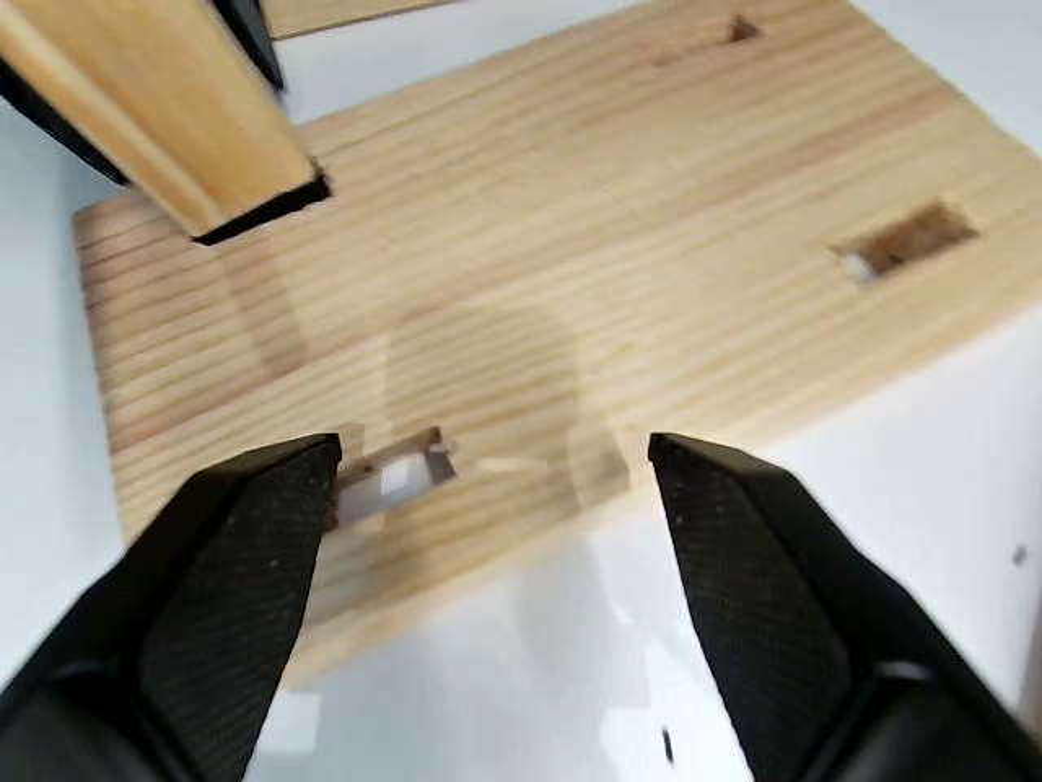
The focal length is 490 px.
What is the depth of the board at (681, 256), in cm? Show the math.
Real size ≈ 24.7 cm
Edges: (116, 472), (1003, 133)
Size in the image = √((1003 - 116)² + (472 - 133)²) = 950 px
Depth = focal length · real size / size in the image = 490 · 24.7 / 950 = 12.7 cm
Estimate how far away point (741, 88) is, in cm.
14.6
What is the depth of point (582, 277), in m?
0.127
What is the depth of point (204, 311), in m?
0.130
